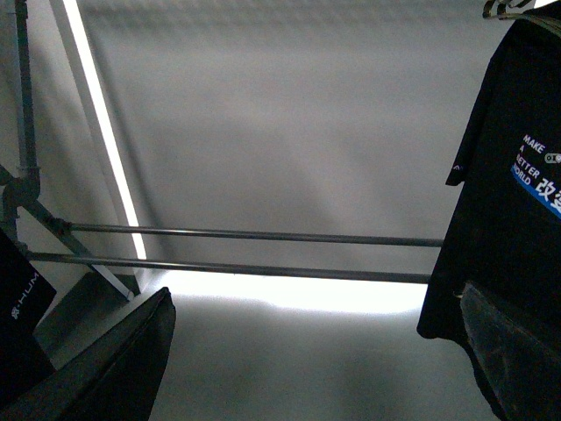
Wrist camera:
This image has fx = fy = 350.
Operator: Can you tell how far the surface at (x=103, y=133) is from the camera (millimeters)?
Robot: Looking through the camera, the surface at (x=103, y=133) is about 1238 mm away.
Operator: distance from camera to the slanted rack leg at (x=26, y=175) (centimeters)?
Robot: In this image, the depth of the slanted rack leg at (x=26, y=175) is roughly 95.3 cm.
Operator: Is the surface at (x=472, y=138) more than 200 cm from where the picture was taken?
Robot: Nope.
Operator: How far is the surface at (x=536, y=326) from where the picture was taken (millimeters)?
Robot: In this image, the depth of the surface at (x=536, y=326) is roughly 78 mm.
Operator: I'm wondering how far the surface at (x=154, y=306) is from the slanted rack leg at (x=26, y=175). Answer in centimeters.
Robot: The straight-line distance between the slanted rack leg at (x=26, y=175) and the surface at (x=154, y=306) is 110.1 cm.
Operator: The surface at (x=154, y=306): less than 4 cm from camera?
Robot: Nope.
